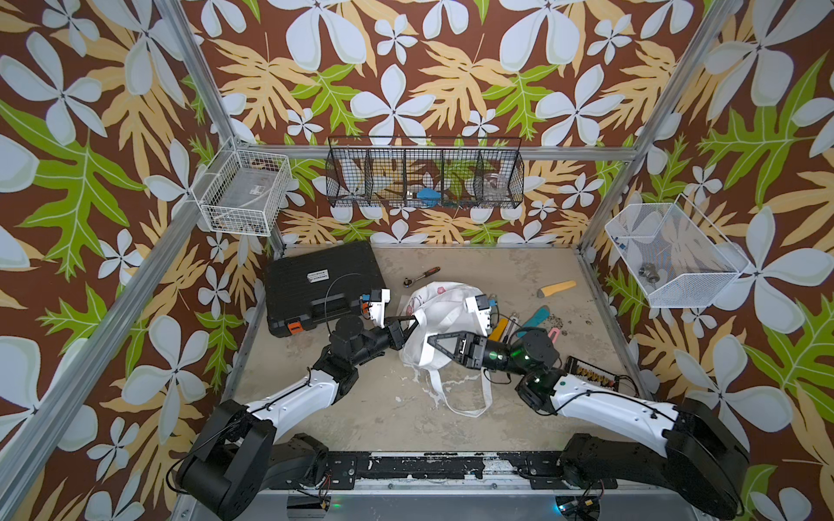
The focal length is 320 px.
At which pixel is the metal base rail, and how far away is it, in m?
(370, 471), 0.768 m
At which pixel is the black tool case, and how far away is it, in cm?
(316, 287), 102.7 cm
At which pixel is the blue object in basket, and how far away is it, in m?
(427, 195), 0.946 m
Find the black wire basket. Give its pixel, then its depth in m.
(370, 179), 1.005 m
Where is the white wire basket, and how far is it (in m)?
(242, 190), 0.862 m
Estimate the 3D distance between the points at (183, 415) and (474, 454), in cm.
69.2
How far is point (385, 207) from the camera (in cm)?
114.8
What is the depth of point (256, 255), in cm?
110.4
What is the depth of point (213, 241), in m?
0.87
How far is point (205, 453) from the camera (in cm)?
42.8
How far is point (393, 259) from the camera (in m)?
1.20
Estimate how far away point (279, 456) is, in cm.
54.2
